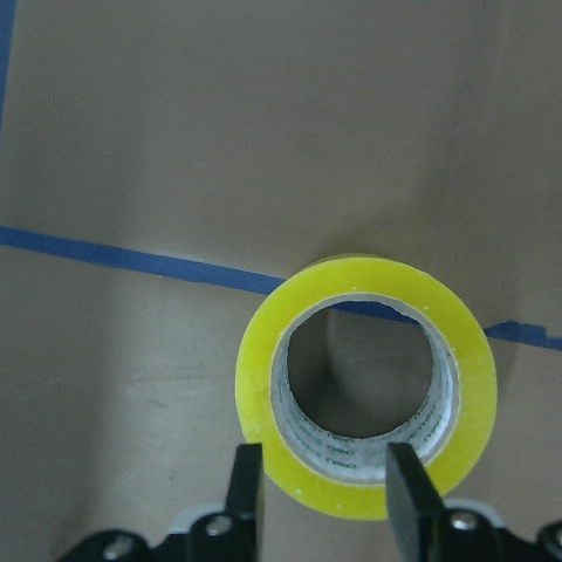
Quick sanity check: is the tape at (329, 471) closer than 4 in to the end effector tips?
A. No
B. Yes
B
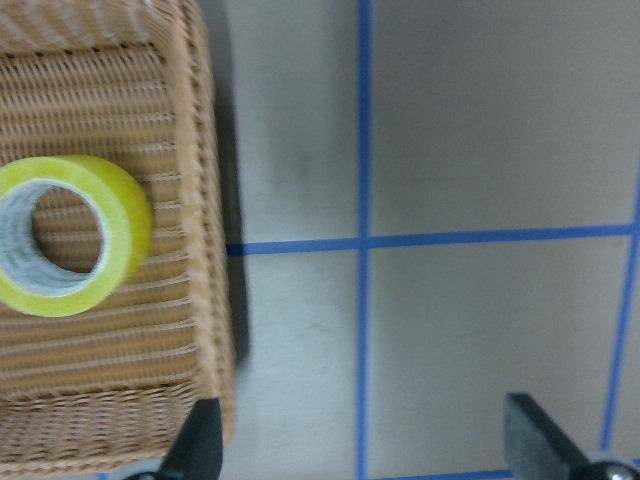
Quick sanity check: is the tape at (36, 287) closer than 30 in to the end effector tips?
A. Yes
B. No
A
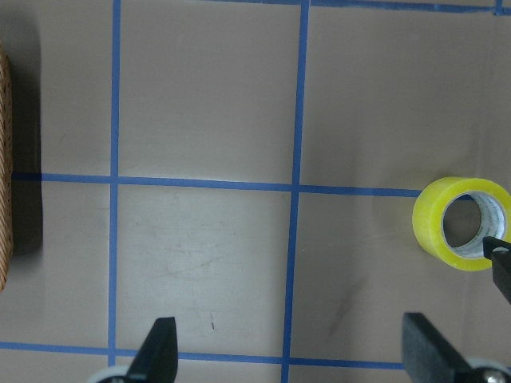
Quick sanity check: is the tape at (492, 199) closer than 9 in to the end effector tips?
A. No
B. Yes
A
